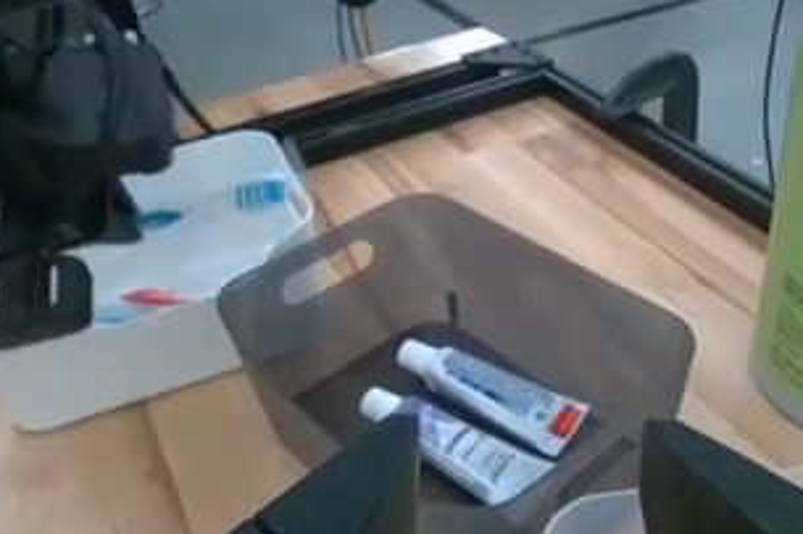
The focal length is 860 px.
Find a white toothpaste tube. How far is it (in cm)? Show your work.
Position in the image: (530, 411)
Edges: (398, 358), (575, 433)
Size in the image = √((575 - 398)² + (433 - 358)²) = 192 px
True size ≈ 10.1 cm
Distance from the camera = focal length × true size / size in the image = 860 × 10.1 / 192 = 45.2 cm
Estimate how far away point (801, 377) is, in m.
0.395
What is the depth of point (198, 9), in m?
3.552
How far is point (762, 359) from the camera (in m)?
0.427
